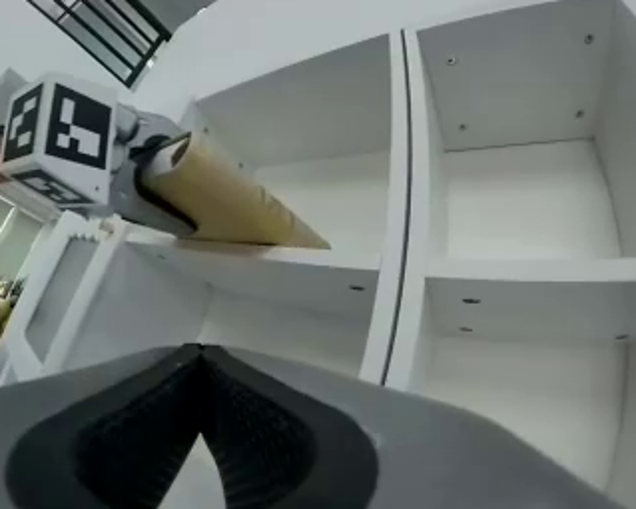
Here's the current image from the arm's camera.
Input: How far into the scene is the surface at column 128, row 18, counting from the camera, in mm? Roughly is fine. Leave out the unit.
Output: 1560
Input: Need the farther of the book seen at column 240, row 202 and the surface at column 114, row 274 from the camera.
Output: surface at column 114, row 274
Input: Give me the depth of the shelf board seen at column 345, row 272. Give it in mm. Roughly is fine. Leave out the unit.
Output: 273
